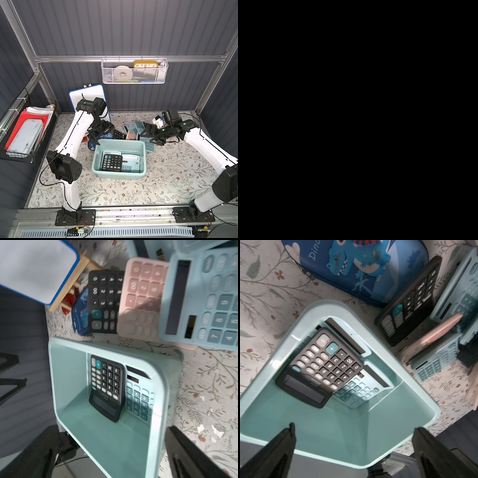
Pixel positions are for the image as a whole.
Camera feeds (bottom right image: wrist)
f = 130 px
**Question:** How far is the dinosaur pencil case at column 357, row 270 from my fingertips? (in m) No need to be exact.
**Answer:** Right now, the dinosaur pencil case at column 357, row 270 is 0.21m from the gripper tips.

